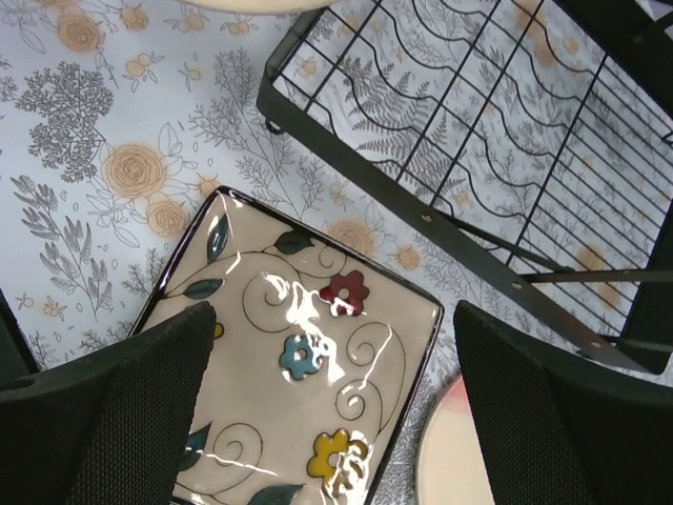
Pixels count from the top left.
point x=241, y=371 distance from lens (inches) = 11.9
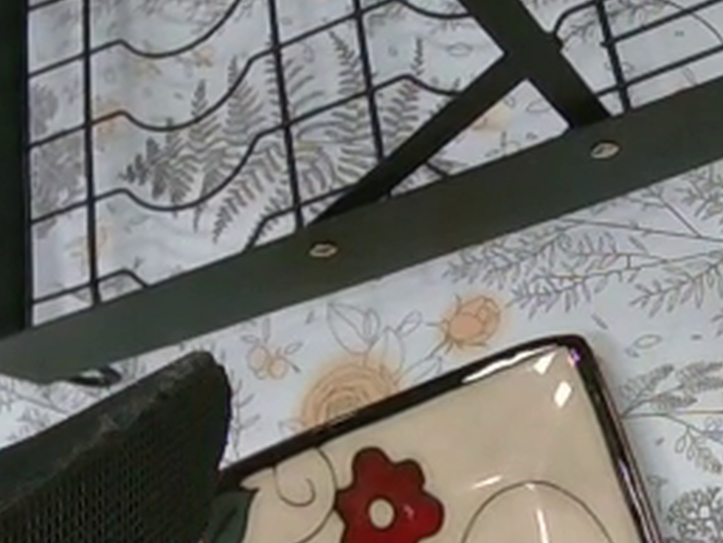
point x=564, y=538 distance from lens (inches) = 13.0
